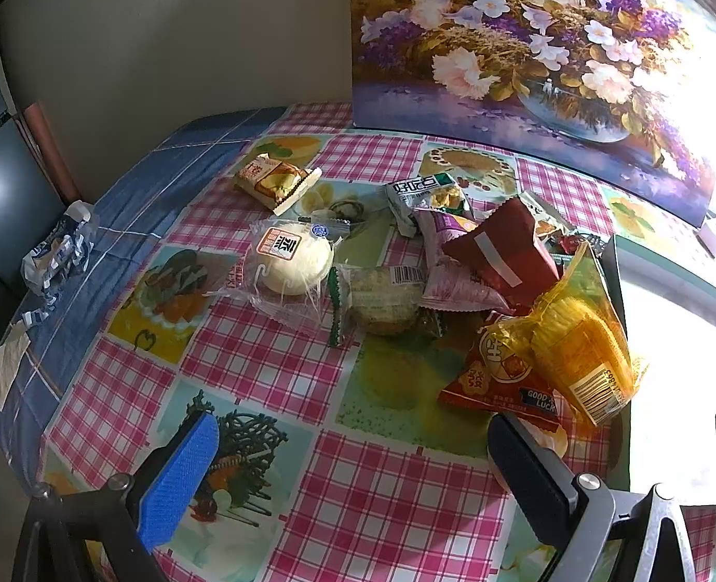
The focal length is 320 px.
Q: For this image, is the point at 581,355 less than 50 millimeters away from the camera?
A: no
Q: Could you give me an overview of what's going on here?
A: A table with a pink checked, food-printed cover holds a scattering of packaged snacks and wrapped baked goods, with a white box or tray at the right. A floral painting stands behind them, and two gripper fingers reach in from the bottom of the picture.
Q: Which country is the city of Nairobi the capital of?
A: Kenya
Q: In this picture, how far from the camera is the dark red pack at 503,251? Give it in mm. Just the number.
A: 173
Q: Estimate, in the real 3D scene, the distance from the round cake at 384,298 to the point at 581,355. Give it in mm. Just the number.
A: 129
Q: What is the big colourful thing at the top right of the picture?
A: It's a painting or print of flowers in a vase.
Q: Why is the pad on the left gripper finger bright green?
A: The pad on the left gripper finger is actually blue, not green.
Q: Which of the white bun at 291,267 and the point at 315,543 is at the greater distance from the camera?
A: white bun at 291,267
